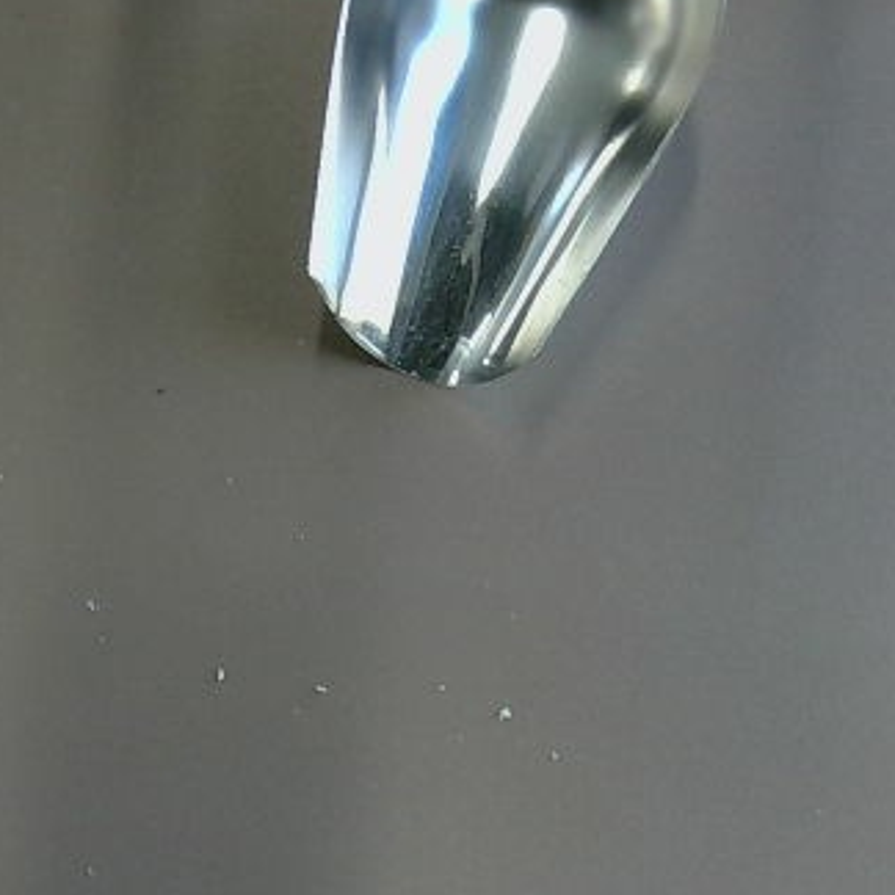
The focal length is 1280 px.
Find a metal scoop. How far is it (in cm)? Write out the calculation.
Position in the image: (523, 42)
Edge pixels: (330, 108), (655, 156)
Size in the image = √((655 − 330)² + (156 − 108)²) = 329 px
Physical size ≈ 8.7 cm
Distance = focal length × physical size ÷ size in the image = 1280 × 8.7 ÷ 329 = 33.8 cm
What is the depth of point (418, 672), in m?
0.36
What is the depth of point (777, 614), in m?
0.35
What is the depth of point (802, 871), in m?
0.34
